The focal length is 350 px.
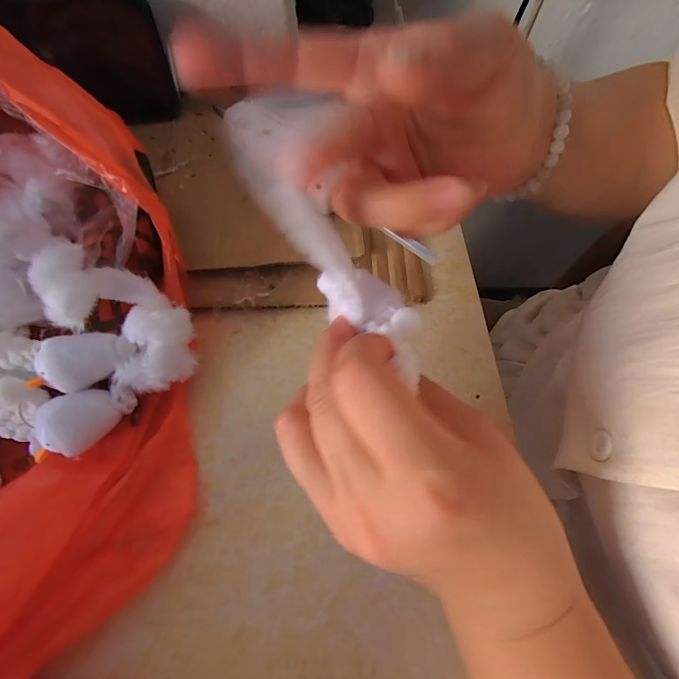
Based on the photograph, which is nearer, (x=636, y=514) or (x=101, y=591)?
(x=636, y=514)

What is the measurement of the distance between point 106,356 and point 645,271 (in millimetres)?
257

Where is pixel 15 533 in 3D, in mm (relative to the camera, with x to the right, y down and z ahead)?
(-132, 79, 142)

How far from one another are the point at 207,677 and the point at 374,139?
243 mm

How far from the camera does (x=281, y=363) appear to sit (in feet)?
0.706

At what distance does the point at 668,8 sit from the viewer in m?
0.387

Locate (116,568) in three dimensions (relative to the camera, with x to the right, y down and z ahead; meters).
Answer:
(-0.101, 0.104, 0.157)

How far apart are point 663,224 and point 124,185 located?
26.5cm

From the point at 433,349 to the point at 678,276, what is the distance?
11.5 centimetres

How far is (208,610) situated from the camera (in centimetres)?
16.4

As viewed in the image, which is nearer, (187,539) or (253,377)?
(187,539)

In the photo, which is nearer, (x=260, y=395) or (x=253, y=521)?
(x=253, y=521)

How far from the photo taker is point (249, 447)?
195 millimetres

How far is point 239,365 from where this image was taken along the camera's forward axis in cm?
21.4

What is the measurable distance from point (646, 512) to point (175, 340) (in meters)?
0.214

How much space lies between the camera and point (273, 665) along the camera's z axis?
157mm

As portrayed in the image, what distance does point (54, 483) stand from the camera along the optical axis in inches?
6.26

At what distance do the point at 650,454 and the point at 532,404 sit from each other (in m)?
0.116

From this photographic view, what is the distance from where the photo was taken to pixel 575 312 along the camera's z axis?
268 mm

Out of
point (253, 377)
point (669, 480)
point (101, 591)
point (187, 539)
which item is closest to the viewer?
point (669, 480)

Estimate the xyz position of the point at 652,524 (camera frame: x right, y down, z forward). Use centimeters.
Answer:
(11.2, 6.6, 12.4)

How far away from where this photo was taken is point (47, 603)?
14.1cm

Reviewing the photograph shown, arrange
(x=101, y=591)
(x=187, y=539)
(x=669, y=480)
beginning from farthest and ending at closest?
(x=187, y=539), (x=101, y=591), (x=669, y=480)
